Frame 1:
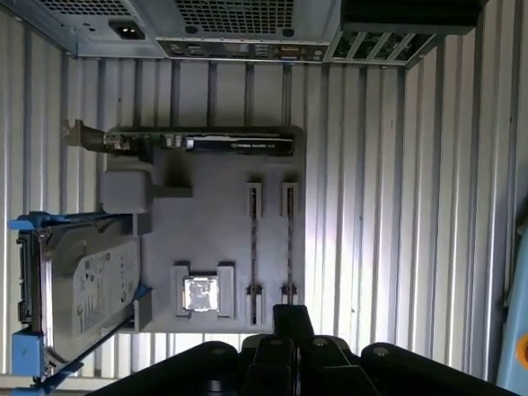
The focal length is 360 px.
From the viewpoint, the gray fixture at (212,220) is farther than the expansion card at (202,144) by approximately 72 mm.
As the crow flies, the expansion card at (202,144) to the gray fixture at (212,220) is 99 mm.
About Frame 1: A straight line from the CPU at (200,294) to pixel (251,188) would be 119 mm long.
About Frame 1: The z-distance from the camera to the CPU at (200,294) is 357 mm.
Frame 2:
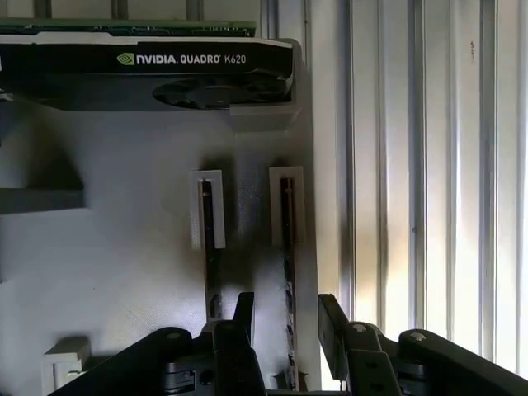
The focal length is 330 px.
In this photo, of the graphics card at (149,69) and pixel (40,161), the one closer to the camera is the graphics card at (149,69).
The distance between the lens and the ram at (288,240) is 154 mm.
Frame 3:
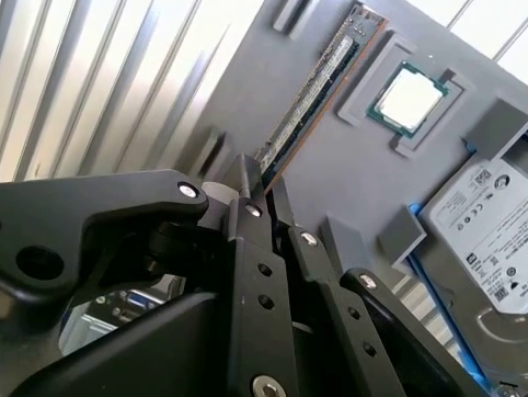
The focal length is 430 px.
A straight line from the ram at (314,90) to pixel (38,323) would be 102 mm long.
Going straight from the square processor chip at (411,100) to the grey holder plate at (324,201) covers 91 mm.
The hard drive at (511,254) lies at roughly 243 mm from the camera.
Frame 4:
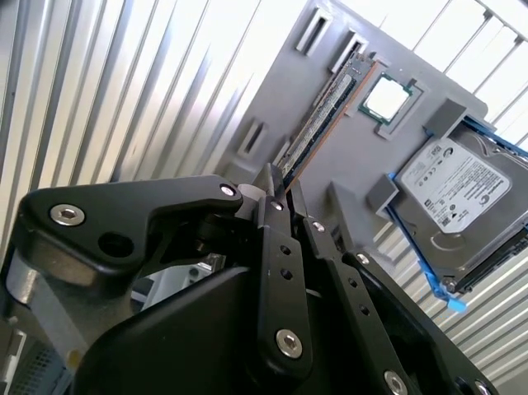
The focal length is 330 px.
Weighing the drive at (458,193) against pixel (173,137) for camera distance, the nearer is the drive at (458,193).
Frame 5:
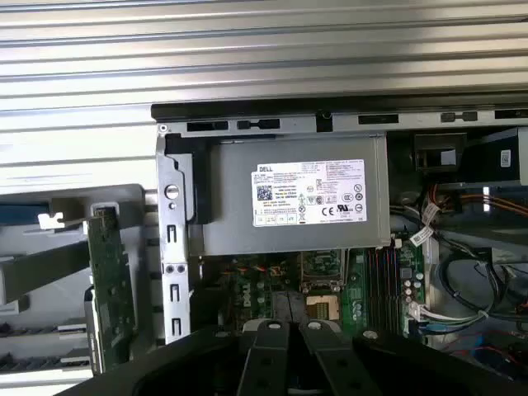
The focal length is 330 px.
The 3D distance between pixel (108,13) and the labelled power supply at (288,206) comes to 329 mm.
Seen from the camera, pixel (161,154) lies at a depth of 207 mm.
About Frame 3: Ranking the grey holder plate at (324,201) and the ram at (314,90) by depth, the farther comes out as the grey holder plate.
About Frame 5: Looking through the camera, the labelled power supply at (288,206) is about 222 mm away.
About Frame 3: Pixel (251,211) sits 126 mm from the camera.
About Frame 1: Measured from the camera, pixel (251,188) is 345 mm away.
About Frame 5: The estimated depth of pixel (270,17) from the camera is 369 mm.
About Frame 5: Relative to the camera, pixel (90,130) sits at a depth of 374 mm.
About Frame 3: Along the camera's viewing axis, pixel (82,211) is 80 mm out.
